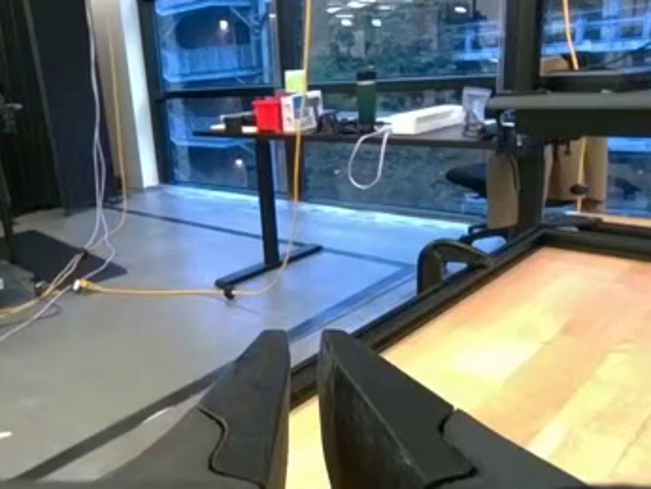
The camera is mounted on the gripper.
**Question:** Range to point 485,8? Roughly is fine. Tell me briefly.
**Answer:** 3.4m, roughly.

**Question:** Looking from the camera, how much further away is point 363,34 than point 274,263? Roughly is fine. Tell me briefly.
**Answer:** By about 0.5m.

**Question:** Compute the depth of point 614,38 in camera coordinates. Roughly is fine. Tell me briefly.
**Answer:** The depth is 3.2m.

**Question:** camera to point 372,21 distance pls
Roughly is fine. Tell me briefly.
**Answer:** Maybe 3.8m.

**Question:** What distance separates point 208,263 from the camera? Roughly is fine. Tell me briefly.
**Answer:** I'd estimate 3.4m.

